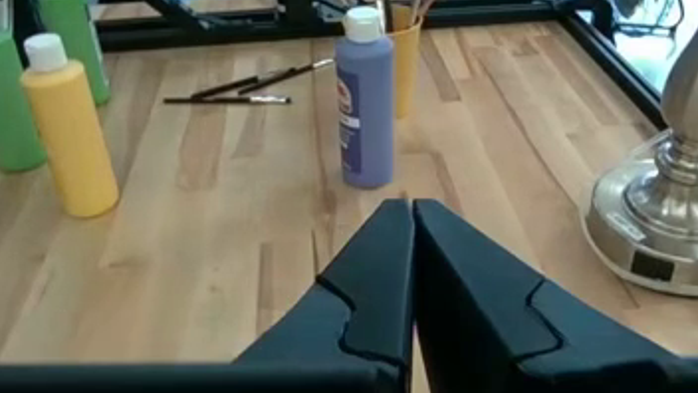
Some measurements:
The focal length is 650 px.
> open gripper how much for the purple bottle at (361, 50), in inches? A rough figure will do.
Around 2 inches.
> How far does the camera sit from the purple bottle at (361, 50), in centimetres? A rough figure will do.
Around 53 centimetres.
